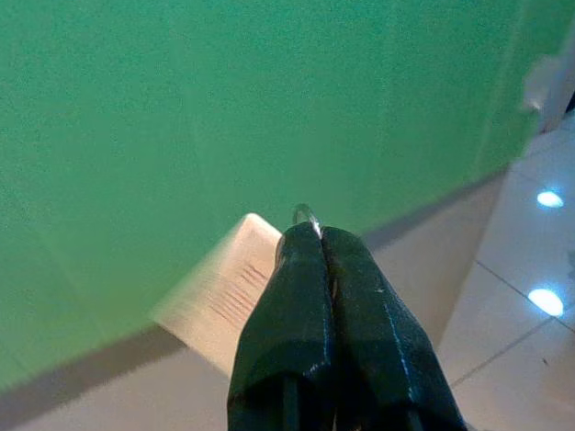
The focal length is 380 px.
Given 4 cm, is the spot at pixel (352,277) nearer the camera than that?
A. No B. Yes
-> A. No
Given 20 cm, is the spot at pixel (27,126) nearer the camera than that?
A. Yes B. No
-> A. Yes
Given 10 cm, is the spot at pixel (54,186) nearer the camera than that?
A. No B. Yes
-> A. No
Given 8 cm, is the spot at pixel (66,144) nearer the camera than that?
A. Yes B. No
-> B. No
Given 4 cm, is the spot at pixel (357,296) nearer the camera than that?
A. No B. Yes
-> A. No
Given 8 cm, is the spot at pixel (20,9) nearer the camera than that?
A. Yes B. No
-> B. No
